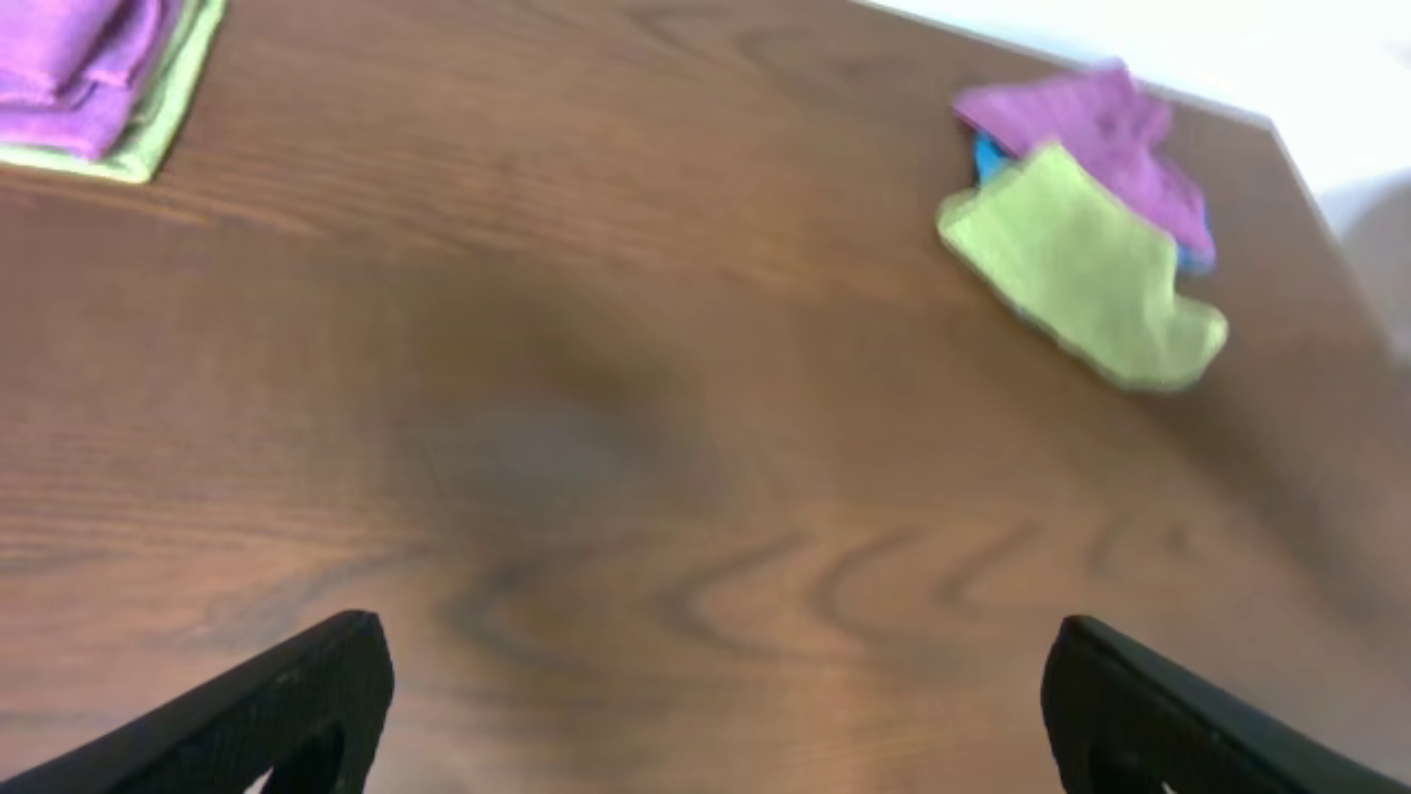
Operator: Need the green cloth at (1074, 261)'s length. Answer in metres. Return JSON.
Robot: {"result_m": 0.250}
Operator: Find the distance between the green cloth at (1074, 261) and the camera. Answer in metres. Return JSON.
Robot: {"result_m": 0.605}
